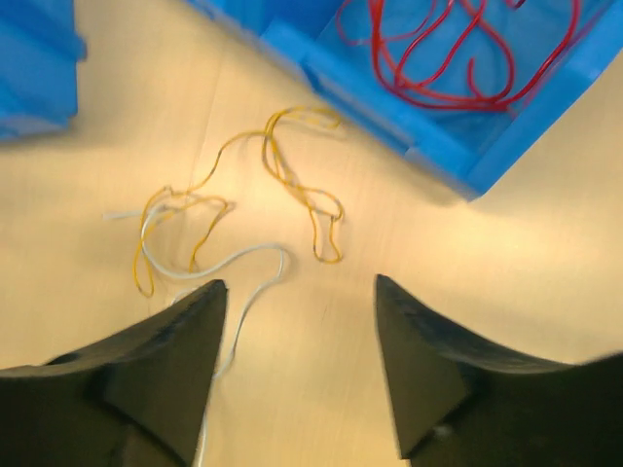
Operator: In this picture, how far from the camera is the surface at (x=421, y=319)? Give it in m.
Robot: 0.099 m
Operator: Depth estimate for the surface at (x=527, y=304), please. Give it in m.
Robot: 0.227 m
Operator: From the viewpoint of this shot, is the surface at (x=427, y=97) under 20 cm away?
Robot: no
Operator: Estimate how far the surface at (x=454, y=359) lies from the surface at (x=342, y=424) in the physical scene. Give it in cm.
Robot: 20.0 cm
